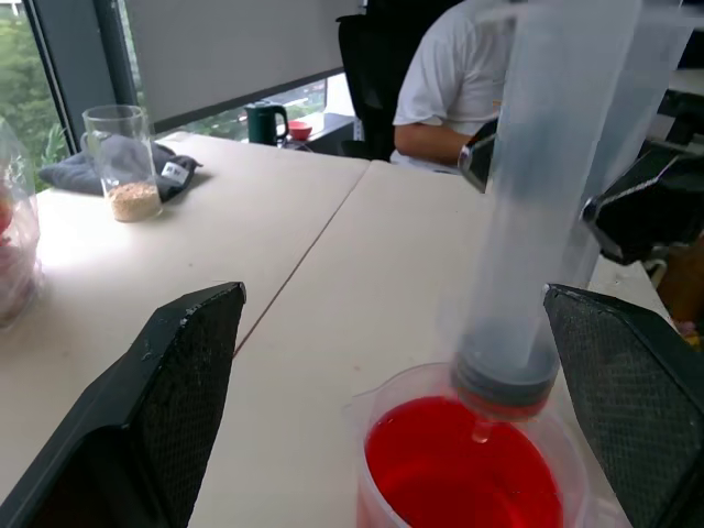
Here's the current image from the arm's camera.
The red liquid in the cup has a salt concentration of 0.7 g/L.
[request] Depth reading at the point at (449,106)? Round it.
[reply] I'd estimate 39 in.
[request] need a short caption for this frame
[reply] Large syringe over a cup of red liquid
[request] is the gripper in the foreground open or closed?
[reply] Open
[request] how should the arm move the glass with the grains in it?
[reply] Keep it upright, grip gently
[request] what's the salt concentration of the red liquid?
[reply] The red liquid has a salt concentration of 0.7 g/L.
